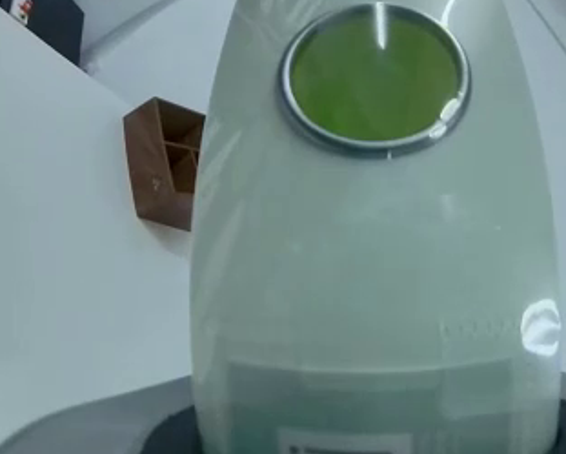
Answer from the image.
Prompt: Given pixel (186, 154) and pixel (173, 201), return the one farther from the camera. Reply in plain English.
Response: Pixel (186, 154), by depth.

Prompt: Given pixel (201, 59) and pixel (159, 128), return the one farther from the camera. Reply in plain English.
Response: Pixel (201, 59), by depth.

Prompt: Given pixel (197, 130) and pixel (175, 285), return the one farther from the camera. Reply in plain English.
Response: Pixel (197, 130), by depth.

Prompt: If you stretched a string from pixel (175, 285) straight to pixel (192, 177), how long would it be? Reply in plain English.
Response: 158 mm or so.

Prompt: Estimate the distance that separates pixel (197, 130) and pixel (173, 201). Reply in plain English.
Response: Straight line: 187 mm.

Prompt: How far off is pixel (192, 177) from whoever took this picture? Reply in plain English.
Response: Maybe 432 mm.

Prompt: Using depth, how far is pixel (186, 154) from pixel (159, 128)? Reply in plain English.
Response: Roughly 56 mm in a straight line.

